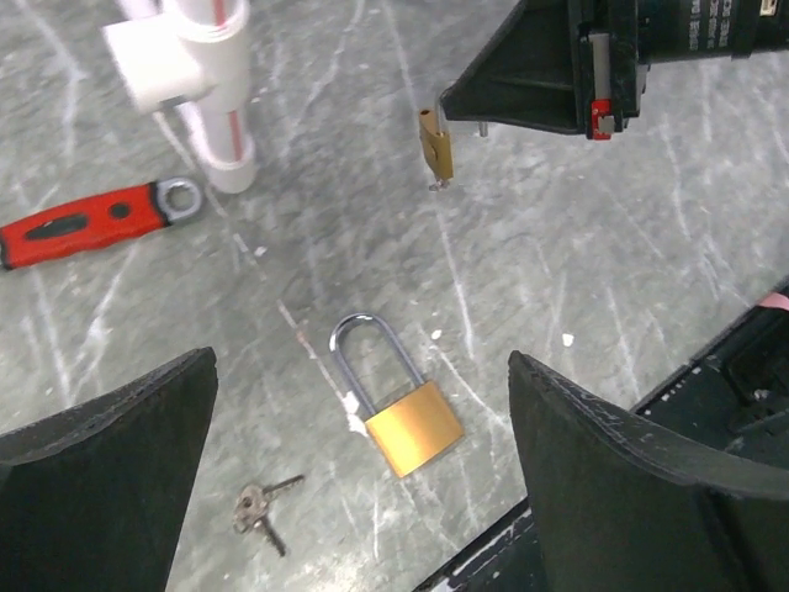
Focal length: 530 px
Q: Would pushing the red-handled wrench at 72,228 to the right, as seen from the camera, move it toward the key at 259,508?
A. no
B. yes
A: B.
Q: After a 90-degree clockwise rotation of the image, is the large brass padlock at 411,422 positioned above or below the key at 259,508?
A. above
B. below
A: B.
Q: If motion from the large brass padlock at 411,422's position to the red-handled wrench at 72,228's position continued one more equal step, would it end up to the left or right of the red-handled wrench at 72,228?
A. right
B. left
A: B.
Q: If someone viewed this photo upside down, would the red-handled wrench at 72,228 look lower than the key at 259,508 to them?
A. yes
B. no
A: A.
